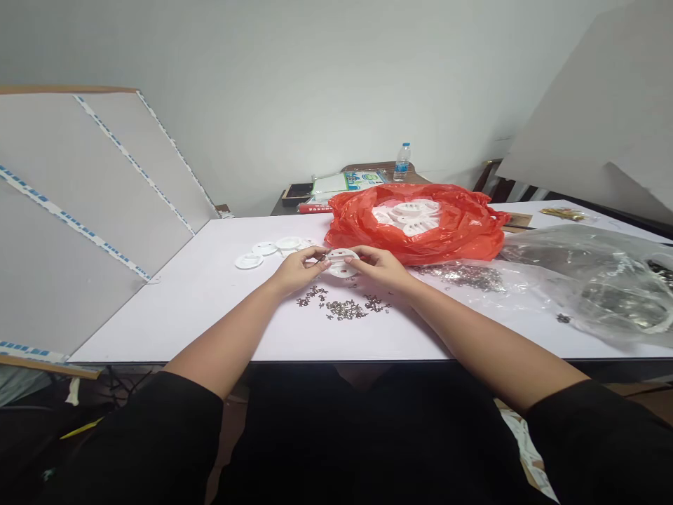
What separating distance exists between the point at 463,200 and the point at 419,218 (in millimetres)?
139

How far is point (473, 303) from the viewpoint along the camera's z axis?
1.355 feet

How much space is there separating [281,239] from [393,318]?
38.2cm

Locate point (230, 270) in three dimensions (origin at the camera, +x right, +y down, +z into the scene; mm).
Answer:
(-256, 58, 509)

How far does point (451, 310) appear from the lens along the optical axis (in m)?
0.316

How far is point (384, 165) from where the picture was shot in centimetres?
137.4

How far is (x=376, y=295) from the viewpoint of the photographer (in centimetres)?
43.1

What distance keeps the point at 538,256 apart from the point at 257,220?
723mm

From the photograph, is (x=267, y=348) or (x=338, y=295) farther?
(x=338, y=295)

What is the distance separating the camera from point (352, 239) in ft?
1.702

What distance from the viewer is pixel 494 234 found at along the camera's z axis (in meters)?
0.489

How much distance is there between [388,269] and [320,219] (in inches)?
15.93

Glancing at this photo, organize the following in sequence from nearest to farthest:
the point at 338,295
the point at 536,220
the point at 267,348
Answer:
1. the point at 267,348
2. the point at 338,295
3. the point at 536,220

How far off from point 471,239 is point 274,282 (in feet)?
1.276

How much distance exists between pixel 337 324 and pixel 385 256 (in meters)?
0.172

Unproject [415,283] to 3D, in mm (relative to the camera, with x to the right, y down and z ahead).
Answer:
(117, 62, 345)

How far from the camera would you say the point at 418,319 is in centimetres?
38.0

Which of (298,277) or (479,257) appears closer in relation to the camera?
(298,277)

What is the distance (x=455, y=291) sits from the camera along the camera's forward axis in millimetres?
437

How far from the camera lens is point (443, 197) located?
0.666 m

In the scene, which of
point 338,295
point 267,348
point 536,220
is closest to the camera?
point 267,348

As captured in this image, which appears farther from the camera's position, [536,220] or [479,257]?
[536,220]

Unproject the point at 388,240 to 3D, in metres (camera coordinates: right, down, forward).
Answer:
(0.092, -0.029, 0.406)
